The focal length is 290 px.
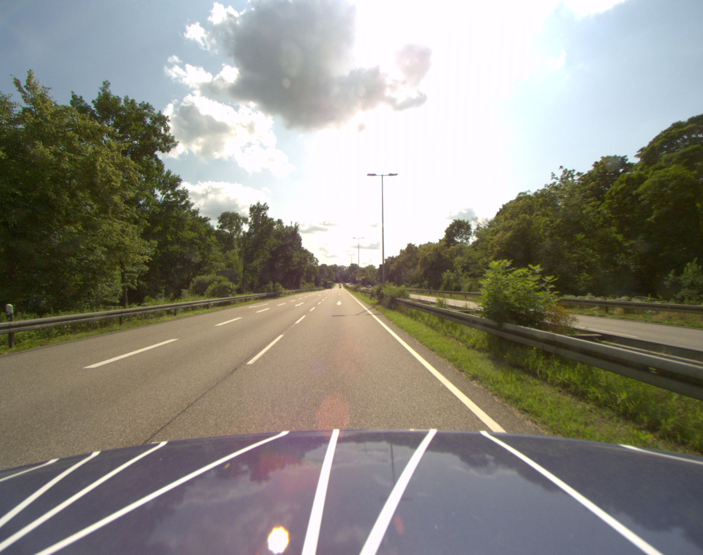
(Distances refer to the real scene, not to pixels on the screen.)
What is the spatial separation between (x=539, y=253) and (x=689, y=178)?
40.6ft

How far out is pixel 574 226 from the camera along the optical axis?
86.9 feet

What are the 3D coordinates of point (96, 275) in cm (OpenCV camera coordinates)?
(-1227, -9, 1309)

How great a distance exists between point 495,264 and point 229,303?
83.7 ft

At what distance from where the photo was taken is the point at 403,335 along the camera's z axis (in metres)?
9.08

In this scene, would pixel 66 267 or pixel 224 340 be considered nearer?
pixel 224 340

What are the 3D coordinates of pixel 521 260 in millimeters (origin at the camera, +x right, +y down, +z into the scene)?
(14241, -1415, 25187)

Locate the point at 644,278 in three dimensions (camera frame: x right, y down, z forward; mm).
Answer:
(26359, 189, 27485)

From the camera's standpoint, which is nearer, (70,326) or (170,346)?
(170,346)

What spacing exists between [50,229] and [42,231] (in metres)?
0.83

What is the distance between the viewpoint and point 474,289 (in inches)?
1363

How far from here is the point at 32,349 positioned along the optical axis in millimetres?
7775

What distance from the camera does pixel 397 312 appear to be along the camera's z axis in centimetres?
1497

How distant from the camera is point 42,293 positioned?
36.9ft

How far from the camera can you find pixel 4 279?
11.0 metres

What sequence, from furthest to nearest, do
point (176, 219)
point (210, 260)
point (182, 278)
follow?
point (210, 260), point (182, 278), point (176, 219)

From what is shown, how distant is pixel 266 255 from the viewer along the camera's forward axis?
46.5 m

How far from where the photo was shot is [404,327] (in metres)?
9.90

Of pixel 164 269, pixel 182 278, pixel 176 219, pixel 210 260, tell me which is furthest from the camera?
pixel 210 260

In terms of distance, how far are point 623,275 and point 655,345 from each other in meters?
30.6

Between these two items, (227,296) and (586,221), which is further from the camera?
(586,221)

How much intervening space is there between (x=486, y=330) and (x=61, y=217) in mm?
14870

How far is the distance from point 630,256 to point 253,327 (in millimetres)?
30573
